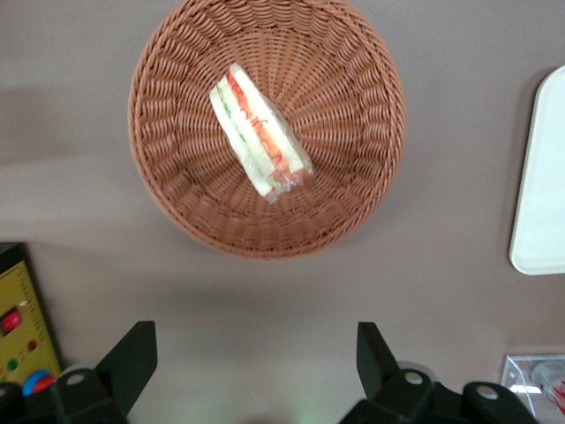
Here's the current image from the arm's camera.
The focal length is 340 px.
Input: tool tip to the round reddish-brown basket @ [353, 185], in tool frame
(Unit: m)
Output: right: 0.095, up: 0.047 and forward: 0.252
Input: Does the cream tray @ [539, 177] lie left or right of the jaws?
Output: right
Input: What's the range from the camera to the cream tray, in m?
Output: 0.426
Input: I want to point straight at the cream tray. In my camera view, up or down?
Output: up
